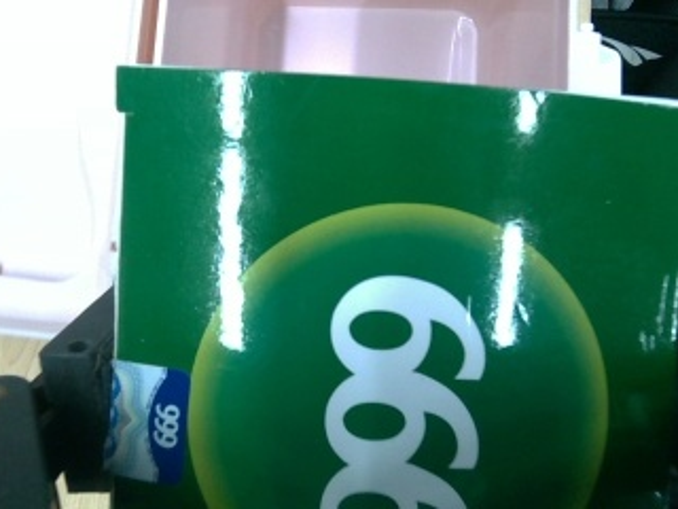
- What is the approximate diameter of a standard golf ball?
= About 43 millimetres
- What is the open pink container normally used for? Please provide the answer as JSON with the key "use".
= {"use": "holding or storing items"}
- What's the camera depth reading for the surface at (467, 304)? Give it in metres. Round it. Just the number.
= 0.07
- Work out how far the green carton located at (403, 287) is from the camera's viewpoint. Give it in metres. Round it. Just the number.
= 0.07
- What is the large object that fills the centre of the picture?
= A green box
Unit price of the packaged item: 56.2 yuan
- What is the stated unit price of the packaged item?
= The stated unit price is 56.2 yuan.
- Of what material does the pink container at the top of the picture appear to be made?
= Plastic
